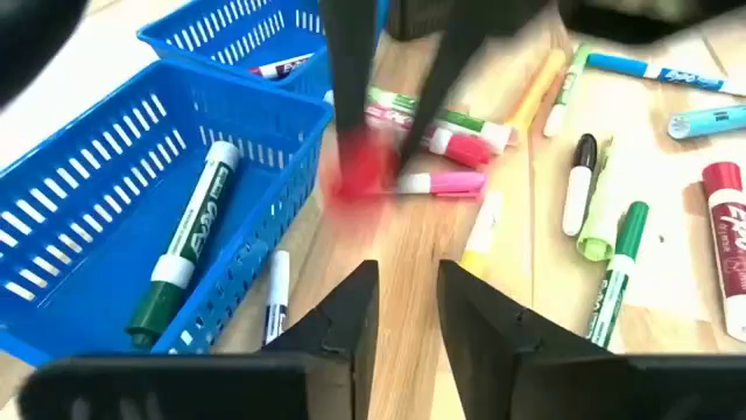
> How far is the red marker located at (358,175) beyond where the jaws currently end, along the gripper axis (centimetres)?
2.0 centimetres
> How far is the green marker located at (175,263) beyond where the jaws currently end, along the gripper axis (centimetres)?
6.4 centimetres
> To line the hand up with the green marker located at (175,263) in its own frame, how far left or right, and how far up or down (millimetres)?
106 millimetres left and 29 millimetres down
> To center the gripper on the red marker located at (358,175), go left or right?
Left
